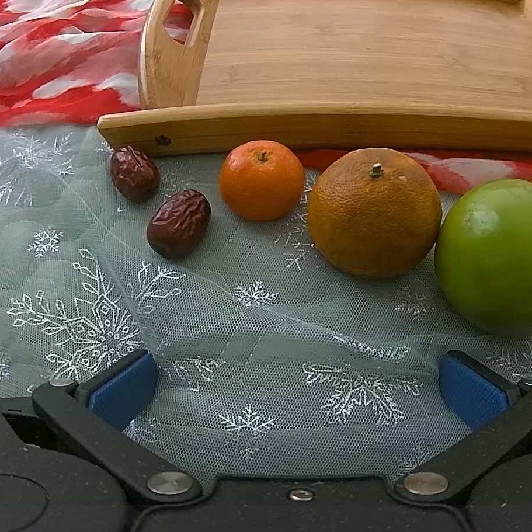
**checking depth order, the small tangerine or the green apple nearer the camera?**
The green apple

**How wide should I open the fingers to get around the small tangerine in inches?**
Approximately 1.4 in

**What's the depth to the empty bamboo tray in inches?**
Approximately 10.7 in

